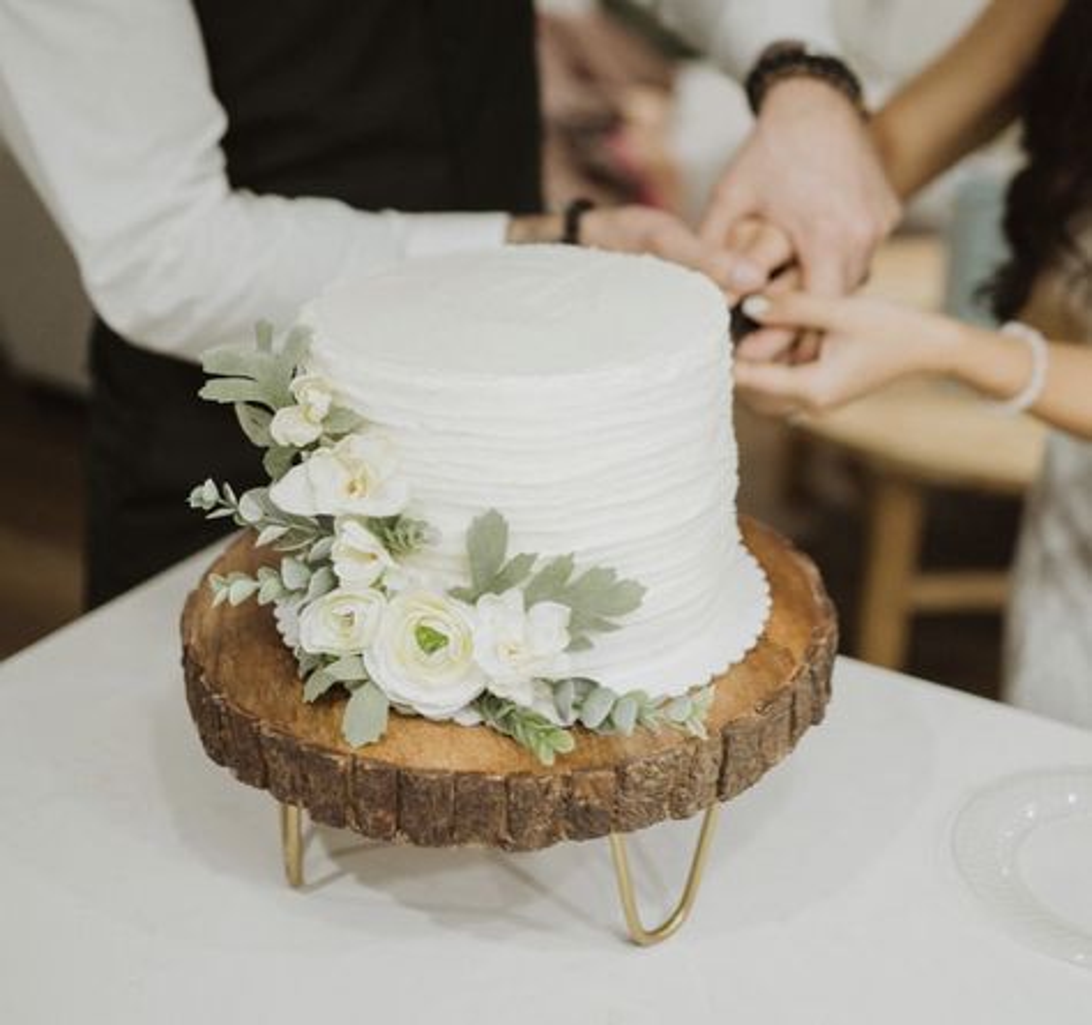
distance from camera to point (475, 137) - 1720 mm.
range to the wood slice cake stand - 1136 mm.
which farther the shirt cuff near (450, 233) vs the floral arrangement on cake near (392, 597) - The shirt cuff.
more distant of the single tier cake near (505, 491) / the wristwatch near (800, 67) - The wristwatch.
